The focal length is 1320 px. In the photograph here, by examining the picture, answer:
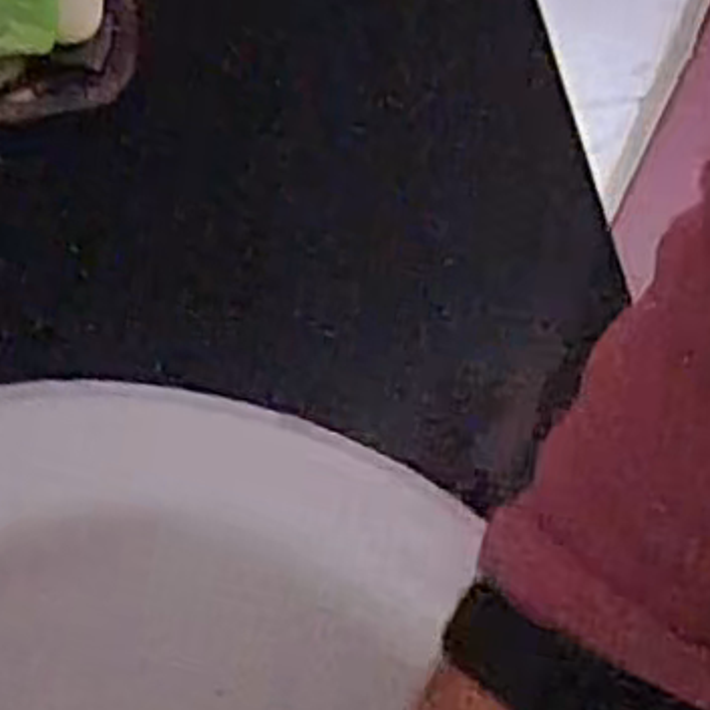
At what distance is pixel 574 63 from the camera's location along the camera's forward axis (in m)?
0.815

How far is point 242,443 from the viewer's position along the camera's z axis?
0.509 metres

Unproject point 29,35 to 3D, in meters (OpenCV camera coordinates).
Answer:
(-0.141, -0.138, 0.581)

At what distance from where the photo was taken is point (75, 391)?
518 millimetres

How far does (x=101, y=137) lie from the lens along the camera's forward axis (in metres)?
0.591

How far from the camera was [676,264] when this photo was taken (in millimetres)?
333

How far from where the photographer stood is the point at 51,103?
1.901 ft

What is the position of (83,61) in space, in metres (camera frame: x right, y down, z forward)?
(-0.121, -0.129, 0.595)

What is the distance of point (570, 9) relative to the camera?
791 millimetres

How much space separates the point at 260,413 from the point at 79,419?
2.79 inches

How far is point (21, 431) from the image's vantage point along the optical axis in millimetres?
503

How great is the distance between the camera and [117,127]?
59.2 cm

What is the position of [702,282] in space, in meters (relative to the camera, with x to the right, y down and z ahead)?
(0.083, -0.017, 0.329)

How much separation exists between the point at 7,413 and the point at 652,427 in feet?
0.878
